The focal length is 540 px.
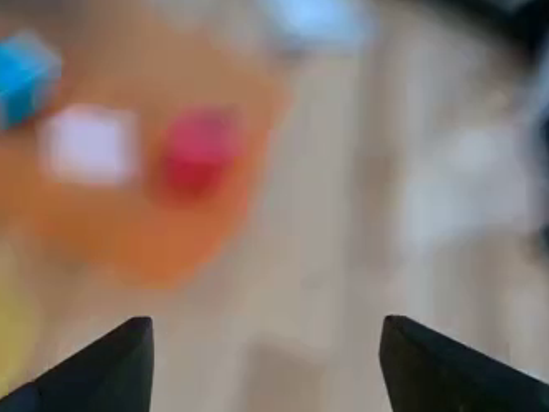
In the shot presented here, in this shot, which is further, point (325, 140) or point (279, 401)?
point (325, 140)

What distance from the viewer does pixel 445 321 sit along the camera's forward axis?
1.117 ft

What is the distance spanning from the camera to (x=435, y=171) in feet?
1.399

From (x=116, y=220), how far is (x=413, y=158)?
0.241m

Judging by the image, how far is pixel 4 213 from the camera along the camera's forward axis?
0.254 metres

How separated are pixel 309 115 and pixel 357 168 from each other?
5.3cm

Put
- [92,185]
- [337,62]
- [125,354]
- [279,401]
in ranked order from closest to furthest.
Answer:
1. [125,354]
2. [279,401]
3. [92,185]
4. [337,62]

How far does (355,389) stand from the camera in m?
0.284

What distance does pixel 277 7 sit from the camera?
0.456 metres

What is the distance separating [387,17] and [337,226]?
275mm

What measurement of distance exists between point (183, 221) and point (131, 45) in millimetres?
109

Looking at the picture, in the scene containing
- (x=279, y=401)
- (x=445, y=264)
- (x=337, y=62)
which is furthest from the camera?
(x=337, y=62)

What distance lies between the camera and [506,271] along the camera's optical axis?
1.292ft

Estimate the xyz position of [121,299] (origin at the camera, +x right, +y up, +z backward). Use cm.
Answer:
(-7.5, -4.6, -25.5)

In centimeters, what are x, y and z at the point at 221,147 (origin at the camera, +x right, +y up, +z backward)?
(-2.9, 3.2, -29.4)

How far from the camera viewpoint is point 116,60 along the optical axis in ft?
1.077

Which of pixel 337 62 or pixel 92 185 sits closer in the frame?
pixel 92 185

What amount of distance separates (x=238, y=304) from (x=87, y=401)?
0.718 feet

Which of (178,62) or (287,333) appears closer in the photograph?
(287,333)

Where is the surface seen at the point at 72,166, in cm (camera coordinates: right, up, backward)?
(-9.7, 1.9, -25.2)

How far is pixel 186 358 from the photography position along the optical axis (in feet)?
0.829

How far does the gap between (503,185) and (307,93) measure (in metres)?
0.178

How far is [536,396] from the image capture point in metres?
0.073
